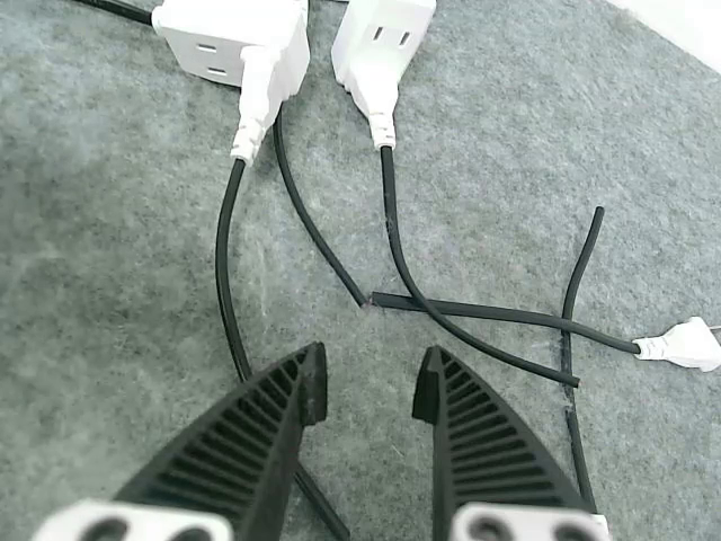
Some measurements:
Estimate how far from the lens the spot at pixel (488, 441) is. 9.7 centimetres
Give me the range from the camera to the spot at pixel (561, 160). 25.0 centimetres
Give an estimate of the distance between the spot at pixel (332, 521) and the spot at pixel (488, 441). 7.3 centimetres
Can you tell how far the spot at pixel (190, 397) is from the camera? 15.2 centimetres
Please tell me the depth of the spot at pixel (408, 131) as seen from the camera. 22.3 centimetres
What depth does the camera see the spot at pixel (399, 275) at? 19.2 centimetres
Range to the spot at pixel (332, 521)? 14.8 centimetres
